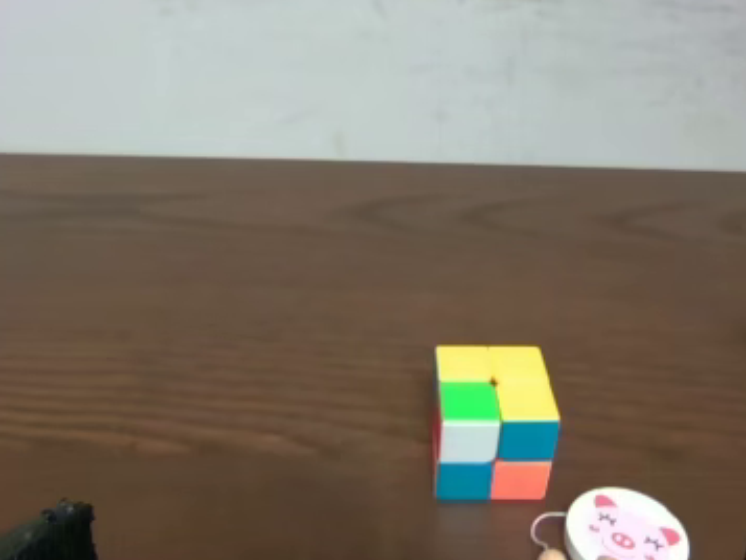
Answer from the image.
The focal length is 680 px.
Query: Depth estimate for the multicoloured cube, please.
A: 0.478 m
B: 0.279 m
Result: B
Query: How far does the pig-face rattle drum lie from the point of view of this shot?
A: 0.169 m
B: 0.277 m
C: 0.453 m
D: 0.103 m
Result: B
Query: Let me check the distance from the multicoloured cube seen at 498,423 to the pig-face rattle drum seen at 627,542.
A: 0.140 m
B: 0.072 m
C: 0.275 m
Result: B
Query: 0.02 m: is the multicoloured cube wider than that?
A: Yes
B: No
Result: A
